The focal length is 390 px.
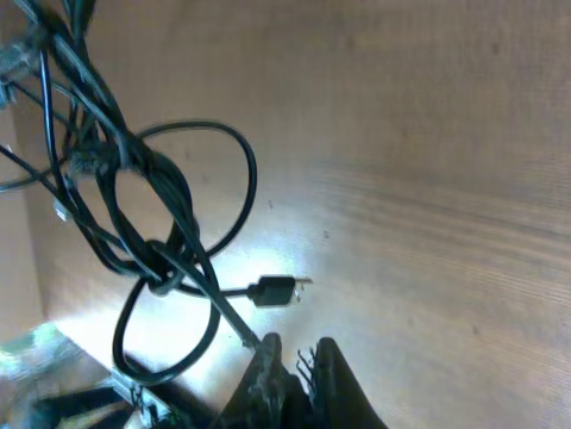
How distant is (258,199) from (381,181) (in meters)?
0.141

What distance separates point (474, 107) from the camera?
25.6 centimetres

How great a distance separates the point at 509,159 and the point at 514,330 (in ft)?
0.398

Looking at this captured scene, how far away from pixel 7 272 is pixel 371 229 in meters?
0.857

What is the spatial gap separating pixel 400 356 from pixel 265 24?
32.3cm

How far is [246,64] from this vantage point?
382 mm

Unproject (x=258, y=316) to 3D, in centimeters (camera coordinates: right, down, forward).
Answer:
(-2.9, 11.4, 43.7)

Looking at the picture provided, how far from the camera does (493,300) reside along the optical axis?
0.884 feet

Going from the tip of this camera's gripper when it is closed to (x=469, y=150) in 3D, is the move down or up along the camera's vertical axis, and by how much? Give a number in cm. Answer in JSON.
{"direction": "up", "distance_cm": 7.9}

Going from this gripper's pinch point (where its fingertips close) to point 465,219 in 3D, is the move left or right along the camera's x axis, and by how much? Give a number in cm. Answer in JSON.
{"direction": "right", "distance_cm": 12.5}

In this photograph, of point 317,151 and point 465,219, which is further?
point 317,151

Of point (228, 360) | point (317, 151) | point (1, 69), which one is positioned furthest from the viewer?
point (228, 360)

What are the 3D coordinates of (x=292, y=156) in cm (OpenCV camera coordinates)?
(0.7, -5.5, 36.6)

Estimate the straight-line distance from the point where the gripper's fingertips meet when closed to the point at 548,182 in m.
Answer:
0.221

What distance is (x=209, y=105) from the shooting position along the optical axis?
42.7 cm

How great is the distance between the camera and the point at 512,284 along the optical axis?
259 millimetres

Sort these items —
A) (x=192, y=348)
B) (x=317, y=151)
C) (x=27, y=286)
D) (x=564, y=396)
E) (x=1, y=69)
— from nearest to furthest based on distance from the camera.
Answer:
(x=1, y=69) → (x=564, y=396) → (x=317, y=151) → (x=192, y=348) → (x=27, y=286)

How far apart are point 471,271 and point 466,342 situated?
0.190 feet

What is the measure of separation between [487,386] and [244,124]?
318 millimetres

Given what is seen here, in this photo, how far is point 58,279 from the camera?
31.94 inches

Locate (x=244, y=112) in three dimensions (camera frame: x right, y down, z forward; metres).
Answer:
(-0.041, -0.104, 0.396)

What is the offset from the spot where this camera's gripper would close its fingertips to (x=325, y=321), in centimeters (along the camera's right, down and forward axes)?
(3.4, 6.9, 28.1)

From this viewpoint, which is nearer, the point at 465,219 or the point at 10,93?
the point at 10,93

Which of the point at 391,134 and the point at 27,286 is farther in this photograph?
the point at 27,286

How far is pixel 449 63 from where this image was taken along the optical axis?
10.29 inches

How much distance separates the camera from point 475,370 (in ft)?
0.942

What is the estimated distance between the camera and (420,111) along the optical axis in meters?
0.280
